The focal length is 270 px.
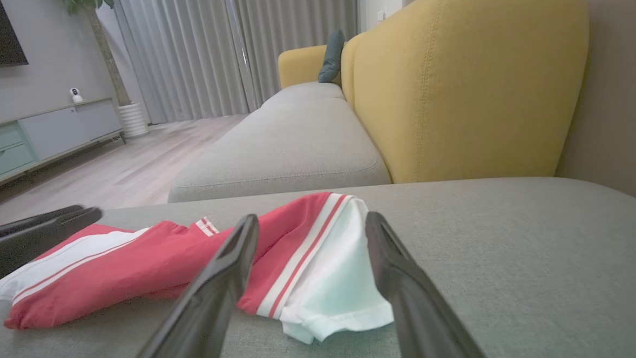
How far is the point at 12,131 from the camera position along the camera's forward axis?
172.4 centimetres

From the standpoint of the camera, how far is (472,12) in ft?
1.460

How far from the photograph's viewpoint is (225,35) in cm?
342.4

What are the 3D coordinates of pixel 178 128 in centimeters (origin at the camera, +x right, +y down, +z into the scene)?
(-175.2, -63.7, 332.3)

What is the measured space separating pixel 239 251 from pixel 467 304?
20.2 centimetres

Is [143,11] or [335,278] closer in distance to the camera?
[335,278]

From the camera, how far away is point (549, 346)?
0.559ft

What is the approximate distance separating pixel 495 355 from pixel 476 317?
0.029 m

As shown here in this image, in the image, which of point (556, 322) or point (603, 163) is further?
point (603, 163)

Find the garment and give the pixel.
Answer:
(140,259)

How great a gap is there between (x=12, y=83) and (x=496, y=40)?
3.251m

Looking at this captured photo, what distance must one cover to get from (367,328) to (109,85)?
13.015 feet

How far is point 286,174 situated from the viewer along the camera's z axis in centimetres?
62.2

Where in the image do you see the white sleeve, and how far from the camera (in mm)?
[335, 276], 200 mm

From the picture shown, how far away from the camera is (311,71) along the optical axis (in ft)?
8.677

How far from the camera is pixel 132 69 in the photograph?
3567 millimetres

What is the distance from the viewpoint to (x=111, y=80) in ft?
9.979

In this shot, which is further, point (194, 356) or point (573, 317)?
point (573, 317)

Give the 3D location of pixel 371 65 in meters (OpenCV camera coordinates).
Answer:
(0.175, -0.370, 0.908)
